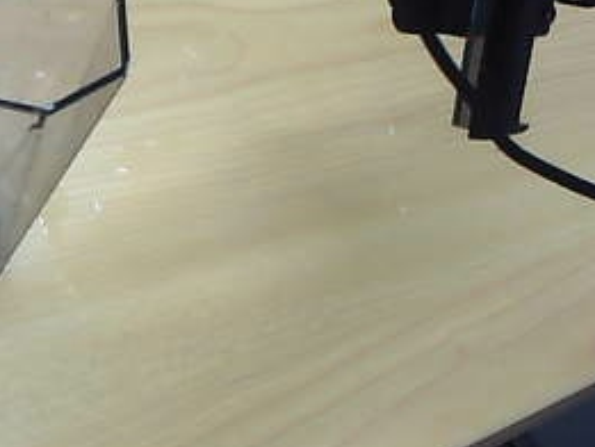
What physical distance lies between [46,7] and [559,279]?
27.3 centimetres

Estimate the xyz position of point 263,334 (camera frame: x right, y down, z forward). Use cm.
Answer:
(-1.2, 3.9, 37.4)

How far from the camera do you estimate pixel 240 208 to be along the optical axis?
1.344 ft

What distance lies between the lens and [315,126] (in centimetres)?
46.5

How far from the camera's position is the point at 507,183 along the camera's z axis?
1.649 feet

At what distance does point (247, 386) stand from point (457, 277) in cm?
12.4

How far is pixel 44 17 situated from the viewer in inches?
11.62

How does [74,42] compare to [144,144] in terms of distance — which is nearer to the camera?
[74,42]

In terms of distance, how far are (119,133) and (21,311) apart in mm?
99

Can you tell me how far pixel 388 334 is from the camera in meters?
0.405

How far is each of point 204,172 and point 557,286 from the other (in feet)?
0.544

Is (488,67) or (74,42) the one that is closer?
(74,42)

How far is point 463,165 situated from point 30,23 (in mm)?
255

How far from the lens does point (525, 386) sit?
421 mm

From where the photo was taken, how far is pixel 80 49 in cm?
28.9

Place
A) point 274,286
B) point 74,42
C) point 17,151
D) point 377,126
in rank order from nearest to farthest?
point 17,151 < point 74,42 < point 274,286 < point 377,126

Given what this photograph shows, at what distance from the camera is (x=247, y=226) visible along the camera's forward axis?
0.405 meters

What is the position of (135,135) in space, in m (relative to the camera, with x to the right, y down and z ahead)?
(-0.064, -0.035, 0.407)

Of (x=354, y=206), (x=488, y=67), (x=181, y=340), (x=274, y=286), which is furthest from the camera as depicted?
(x=354, y=206)

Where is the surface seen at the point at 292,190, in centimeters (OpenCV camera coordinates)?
(-0.2, -1.4, 43.1)

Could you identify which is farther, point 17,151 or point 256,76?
point 256,76

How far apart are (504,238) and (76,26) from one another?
0.818 feet

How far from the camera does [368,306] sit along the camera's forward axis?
40.8 centimetres
